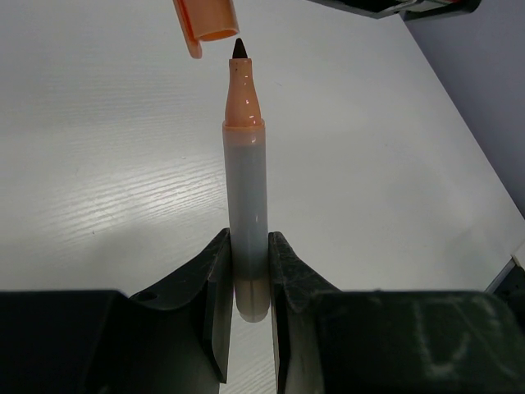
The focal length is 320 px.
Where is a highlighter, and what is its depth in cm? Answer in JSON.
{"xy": [243, 126], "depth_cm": 10.0}
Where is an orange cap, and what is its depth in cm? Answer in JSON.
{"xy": [207, 20], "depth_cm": 10.2}
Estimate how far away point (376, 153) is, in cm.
42.9
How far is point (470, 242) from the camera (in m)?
0.464
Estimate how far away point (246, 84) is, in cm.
10.0
